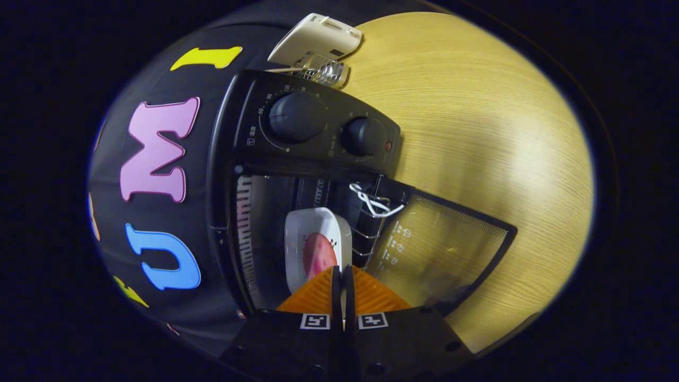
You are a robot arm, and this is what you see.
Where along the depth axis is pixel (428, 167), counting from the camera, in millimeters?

Pixel (428, 167) sits about 178 mm away.

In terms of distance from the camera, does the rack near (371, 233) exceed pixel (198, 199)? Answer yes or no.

no

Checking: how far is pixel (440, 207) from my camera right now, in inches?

Estimated at 6.7 in.

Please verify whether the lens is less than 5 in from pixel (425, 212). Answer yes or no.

no

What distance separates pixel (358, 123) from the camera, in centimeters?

Pixel (358, 123) sits about 12.5 cm away.

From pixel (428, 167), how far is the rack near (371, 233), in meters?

Close to 0.106 m.

